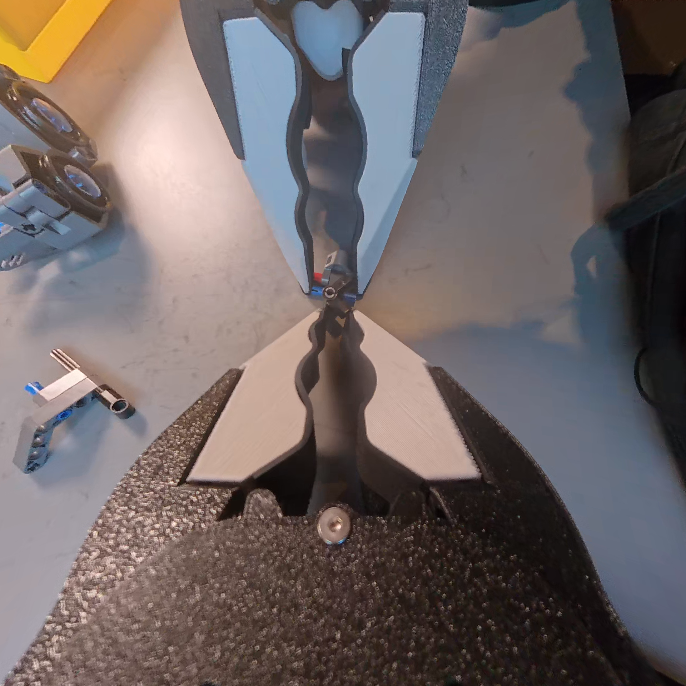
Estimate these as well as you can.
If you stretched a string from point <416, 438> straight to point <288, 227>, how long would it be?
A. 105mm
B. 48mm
A. 105mm

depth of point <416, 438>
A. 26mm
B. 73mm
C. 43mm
B. 73mm

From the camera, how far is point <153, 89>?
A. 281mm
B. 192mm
B. 192mm

